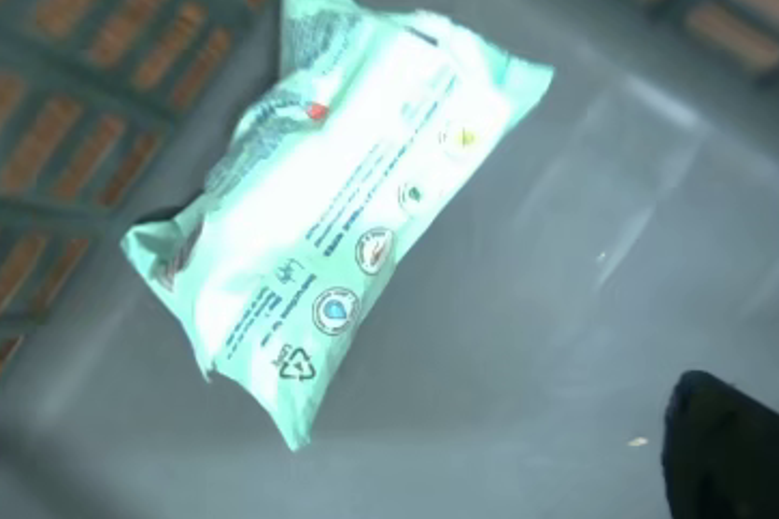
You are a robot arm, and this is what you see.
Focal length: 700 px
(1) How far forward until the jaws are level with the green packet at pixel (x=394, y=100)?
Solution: 0.112 metres
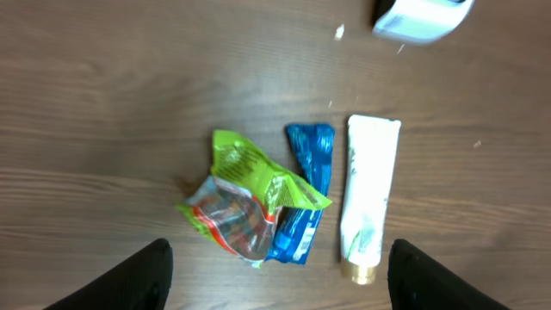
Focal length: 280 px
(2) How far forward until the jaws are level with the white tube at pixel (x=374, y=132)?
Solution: 0.271 metres
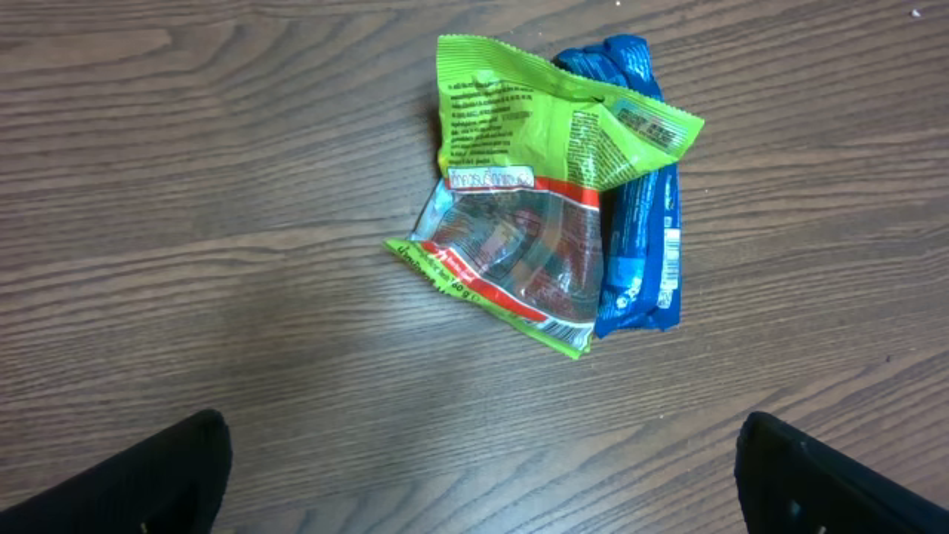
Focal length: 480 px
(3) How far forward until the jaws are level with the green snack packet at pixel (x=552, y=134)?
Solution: 0.182 metres
